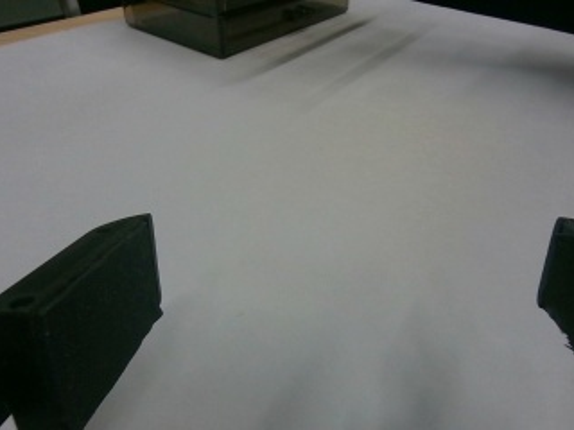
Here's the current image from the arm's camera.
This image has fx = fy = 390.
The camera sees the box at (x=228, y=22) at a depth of 0.341 m.
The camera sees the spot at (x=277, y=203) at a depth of 0.211 m.
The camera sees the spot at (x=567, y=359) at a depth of 0.146 m.
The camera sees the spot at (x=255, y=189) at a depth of 0.220 m.
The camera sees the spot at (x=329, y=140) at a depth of 0.260 m.
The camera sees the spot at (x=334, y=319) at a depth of 0.158 m.
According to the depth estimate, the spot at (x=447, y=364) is 0.144 m from the camera.
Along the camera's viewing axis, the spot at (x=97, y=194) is 0.213 m out.
